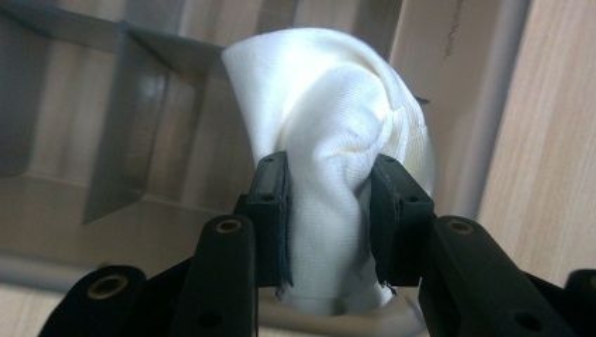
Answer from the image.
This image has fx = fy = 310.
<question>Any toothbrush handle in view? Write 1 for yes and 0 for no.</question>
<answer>0</answer>
